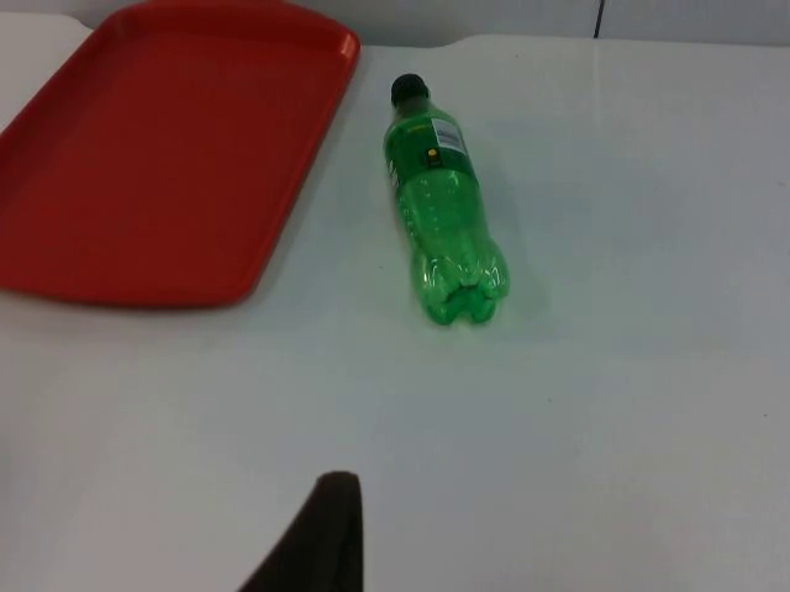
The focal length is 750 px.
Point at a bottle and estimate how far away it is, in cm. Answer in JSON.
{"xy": [459, 270], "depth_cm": 46.5}
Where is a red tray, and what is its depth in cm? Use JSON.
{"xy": [154, 165], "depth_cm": 60.5}
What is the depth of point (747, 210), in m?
0.556
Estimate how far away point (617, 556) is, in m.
0.394
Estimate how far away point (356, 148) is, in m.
0.617
